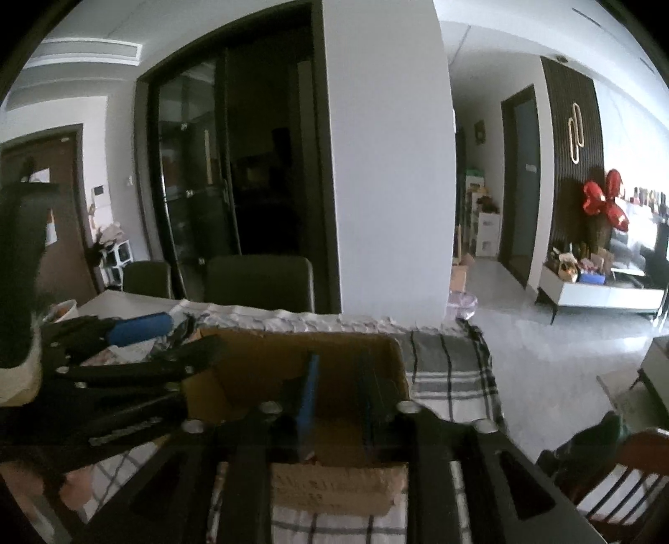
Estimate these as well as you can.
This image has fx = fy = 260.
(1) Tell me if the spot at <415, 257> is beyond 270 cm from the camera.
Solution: No.
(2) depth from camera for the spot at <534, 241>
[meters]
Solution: 1.999 m.
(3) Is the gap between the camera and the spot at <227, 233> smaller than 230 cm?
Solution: Yes.
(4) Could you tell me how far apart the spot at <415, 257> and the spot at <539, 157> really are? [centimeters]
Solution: 196.0 cm.
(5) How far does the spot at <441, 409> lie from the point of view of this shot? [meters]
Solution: 0.326 m.
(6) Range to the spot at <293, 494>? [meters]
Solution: 0.167 m.
